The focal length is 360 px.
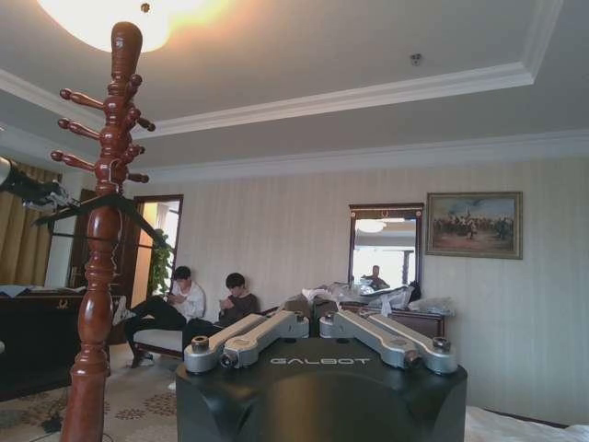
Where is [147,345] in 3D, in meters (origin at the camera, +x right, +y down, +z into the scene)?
(-1.511, 1.293, 3.808)

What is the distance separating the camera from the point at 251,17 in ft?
7.196

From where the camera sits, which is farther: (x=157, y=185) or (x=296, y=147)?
(x=157, y=185)

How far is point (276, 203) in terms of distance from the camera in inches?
169.12

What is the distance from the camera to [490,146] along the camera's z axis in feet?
11.127

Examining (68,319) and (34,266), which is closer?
(68,319)

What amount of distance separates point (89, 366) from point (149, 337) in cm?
319.2

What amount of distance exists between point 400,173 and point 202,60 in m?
2.195

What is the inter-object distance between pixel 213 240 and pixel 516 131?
136.68 inches

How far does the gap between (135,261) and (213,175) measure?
1805 millimetres

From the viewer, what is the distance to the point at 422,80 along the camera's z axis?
2725mm

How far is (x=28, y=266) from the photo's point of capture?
442.2cm

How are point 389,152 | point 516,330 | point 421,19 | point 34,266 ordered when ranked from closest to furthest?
point 421,19 < point 516,330 < point 389,152 < point 34,266

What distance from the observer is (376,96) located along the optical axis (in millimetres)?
2897

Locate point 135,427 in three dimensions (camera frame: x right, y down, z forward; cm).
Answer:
(-106.0, 140.1, 245.6)

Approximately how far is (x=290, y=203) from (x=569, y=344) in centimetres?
289.2

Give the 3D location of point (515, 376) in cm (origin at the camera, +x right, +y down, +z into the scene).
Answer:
(190.9, 128.7, 301.8)

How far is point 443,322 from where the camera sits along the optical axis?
2891 millimetres

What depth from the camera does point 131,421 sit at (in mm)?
2551

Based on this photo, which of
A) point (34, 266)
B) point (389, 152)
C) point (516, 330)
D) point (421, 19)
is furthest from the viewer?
point (34, 266)

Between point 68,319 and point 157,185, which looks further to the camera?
point 157,185

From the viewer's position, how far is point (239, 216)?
4.495 meters

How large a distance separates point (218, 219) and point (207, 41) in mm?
2506
